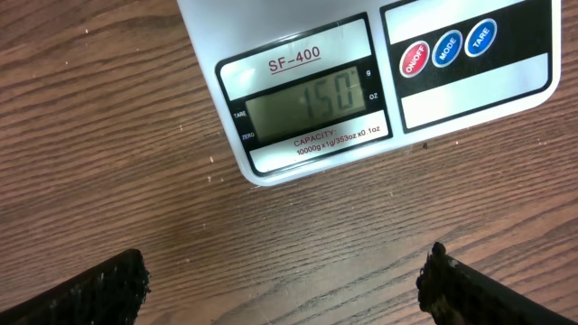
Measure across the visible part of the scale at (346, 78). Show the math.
Physical size ≈ 15.5 cm
Edge pixels: (210, 92), (553, 92)
Size in pixels = 553 - 210 = 343 px
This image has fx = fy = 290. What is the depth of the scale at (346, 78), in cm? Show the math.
Depth = focal length * physical size / size in pixels = 290 * 15.5 / 343 = 13.1 cm
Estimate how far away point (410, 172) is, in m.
0.157
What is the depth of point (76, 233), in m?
0.167
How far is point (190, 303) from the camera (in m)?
0.175
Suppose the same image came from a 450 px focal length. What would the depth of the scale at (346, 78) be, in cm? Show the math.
Depth = focal length * physical size / size in pixels = 450 * 15.5 / 343 = 20.3 cm
